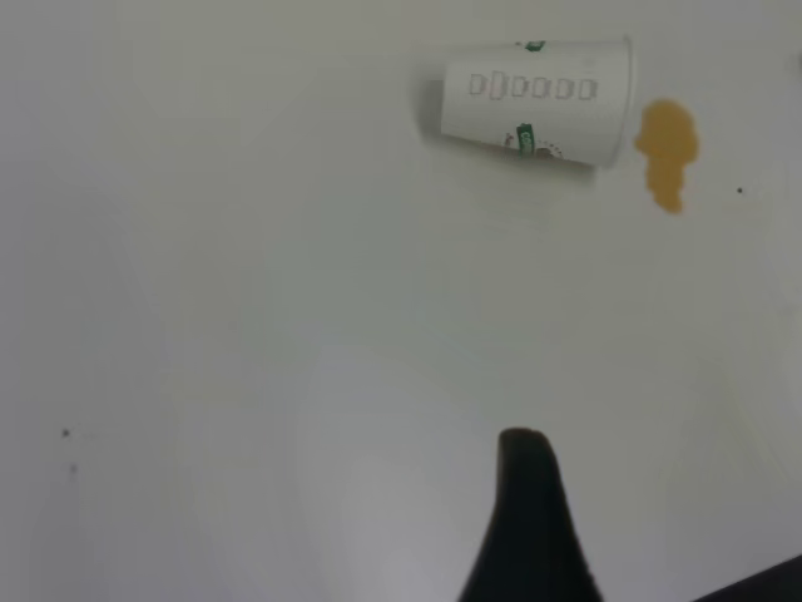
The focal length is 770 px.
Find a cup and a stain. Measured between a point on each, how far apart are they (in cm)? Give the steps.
Cup: pixel (541, 99), depth ≈ 47.9 cm
Stain: pixel (667, 141), depth ≈ 57.9 cm
Difference across the image ≈ 11.1 cm
Depth difference = 57.9 - 47.9 = 10.0 cm
Distance = √(difference across the image² + depth difference²) = √(11.1² + 10.0²) = 14.9 cm
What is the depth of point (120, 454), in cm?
44.2
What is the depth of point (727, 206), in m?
0.566
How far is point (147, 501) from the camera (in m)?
0.434
